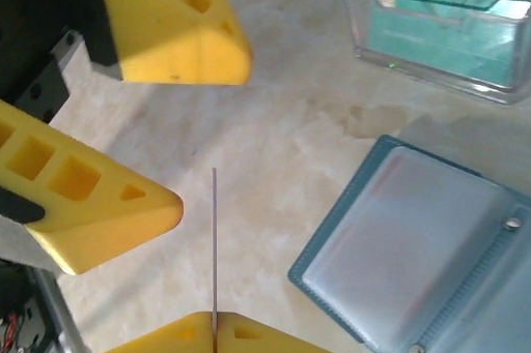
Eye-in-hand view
1. Estimate the camera's range to the card holder at (422, 259).
[A] 5 inches
[B] 8 inches
[C] 13 inches
B
2. How far to the left or right of where the gripper is pointing is the card holder at (422, 259)?
[A] right: 4 inches
[B] left: 4 inches
A
